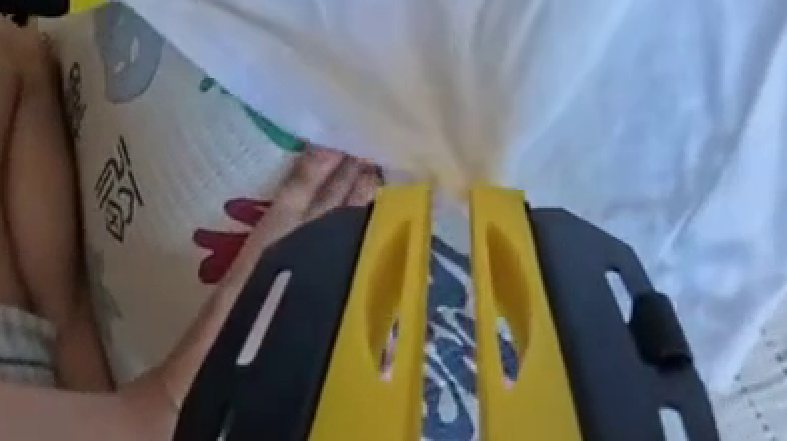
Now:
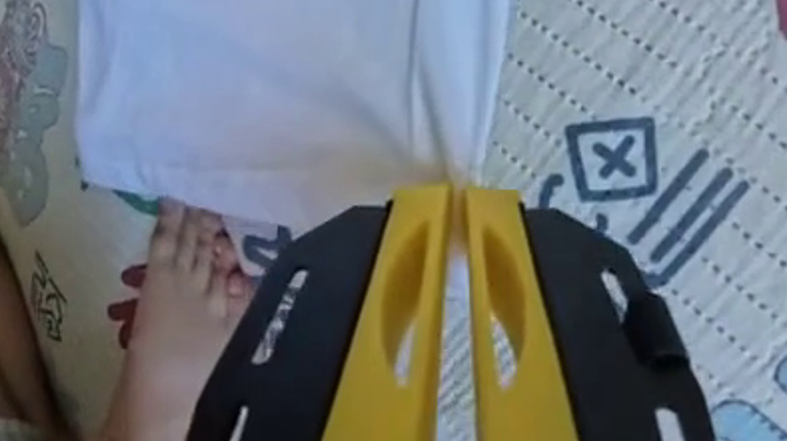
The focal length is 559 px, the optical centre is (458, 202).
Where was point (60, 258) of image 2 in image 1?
[150, 153]
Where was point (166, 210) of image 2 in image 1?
[312, 154]
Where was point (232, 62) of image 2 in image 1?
[493, 18]
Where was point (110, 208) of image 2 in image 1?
[232, 122]
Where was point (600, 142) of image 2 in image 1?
out of view
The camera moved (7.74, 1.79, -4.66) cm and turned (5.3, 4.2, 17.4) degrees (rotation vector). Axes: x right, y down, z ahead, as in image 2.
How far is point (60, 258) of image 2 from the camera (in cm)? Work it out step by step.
In image 1: (150, 153)
Lens distortion: too large to triangulate
Depth ≈ 33.2 cm
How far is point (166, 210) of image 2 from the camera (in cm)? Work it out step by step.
In image 1: (312, 154)
Lens distortion: too large to triangulate
Depth ≈ 27.6 cm
